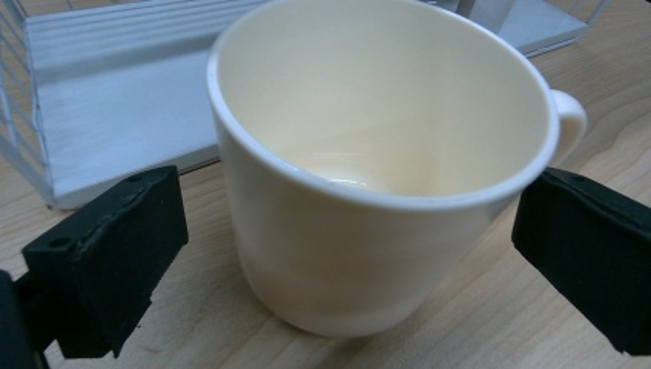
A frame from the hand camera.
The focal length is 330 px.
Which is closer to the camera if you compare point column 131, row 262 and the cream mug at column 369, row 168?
Point column 131, row 262.

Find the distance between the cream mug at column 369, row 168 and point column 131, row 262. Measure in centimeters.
11.1 centimeters.

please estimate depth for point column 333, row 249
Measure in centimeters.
7.7 centimeters.

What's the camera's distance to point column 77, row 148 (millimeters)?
155 millimeters.

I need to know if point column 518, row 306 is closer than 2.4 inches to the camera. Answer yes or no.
No.

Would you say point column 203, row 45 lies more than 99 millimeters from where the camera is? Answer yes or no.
Yes.

